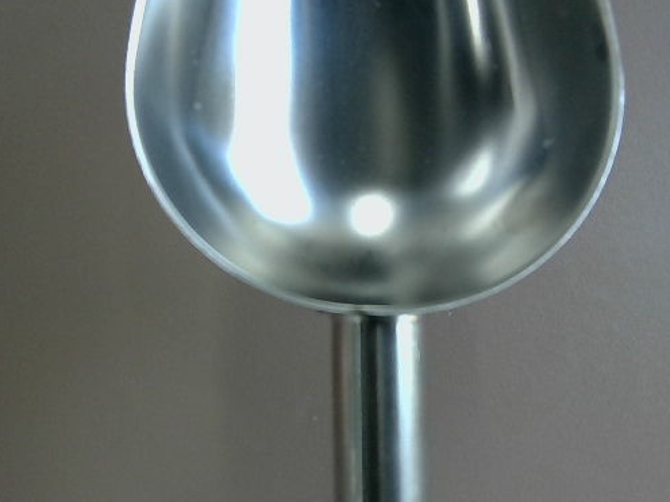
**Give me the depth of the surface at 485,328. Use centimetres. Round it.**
23 cm.

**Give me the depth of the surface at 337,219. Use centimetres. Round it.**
14 cm.

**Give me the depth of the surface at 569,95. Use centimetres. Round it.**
15 cm.

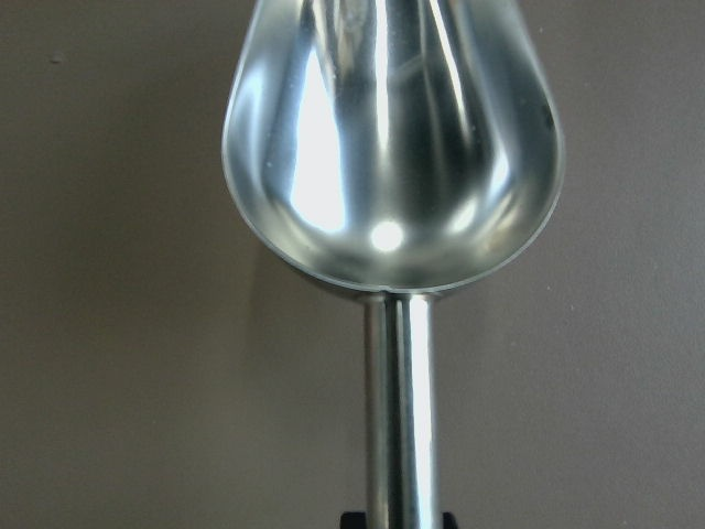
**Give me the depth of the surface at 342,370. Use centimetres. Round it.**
21 cm.

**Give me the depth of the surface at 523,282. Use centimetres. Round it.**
21 cm.

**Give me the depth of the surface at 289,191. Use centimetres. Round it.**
15 cm.

